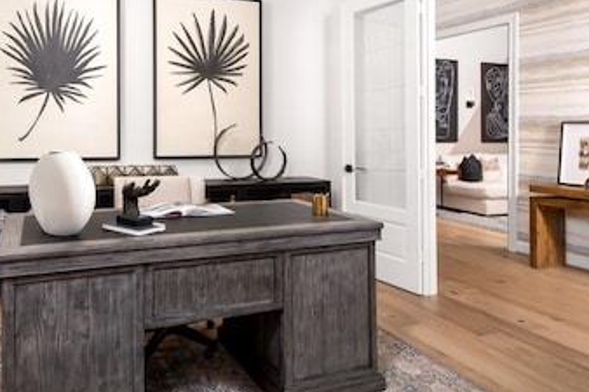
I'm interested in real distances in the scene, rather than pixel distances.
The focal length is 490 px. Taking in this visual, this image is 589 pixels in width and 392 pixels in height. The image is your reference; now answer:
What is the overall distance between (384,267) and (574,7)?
2803mm

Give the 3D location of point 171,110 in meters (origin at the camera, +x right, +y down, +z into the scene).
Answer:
(-1.04, -0.71, 3.94)

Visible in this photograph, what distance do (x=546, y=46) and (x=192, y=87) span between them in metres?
3.23

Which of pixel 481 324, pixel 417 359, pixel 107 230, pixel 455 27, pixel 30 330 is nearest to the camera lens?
pixel 30 330

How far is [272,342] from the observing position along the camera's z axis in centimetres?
221

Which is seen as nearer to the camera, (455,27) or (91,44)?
(91,44)

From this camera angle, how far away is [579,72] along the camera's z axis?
463cm

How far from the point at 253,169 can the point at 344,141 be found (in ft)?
2.69

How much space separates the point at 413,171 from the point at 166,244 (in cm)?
240

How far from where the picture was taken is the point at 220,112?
414cm

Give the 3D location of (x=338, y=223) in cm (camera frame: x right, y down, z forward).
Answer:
(16, 11, 215)

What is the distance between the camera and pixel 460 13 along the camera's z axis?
5.55 m

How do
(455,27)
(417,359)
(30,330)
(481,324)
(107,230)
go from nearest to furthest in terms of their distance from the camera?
(30,330) < (107,230) < (417,359) < (481,324) < (455,27)

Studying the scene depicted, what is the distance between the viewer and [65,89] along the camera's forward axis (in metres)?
3.49

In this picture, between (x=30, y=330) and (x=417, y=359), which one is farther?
(x=417, y=359)

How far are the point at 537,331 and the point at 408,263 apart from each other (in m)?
0.89

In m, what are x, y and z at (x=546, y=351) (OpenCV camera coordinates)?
(1.28, 0.79, 3.00)

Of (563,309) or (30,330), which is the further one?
(563,309)

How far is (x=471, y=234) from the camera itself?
618 cm

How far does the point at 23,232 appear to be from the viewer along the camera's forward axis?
178 centimetres

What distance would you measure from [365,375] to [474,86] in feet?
22.0

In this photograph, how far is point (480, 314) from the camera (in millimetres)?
3495

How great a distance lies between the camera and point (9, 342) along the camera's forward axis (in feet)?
5.02
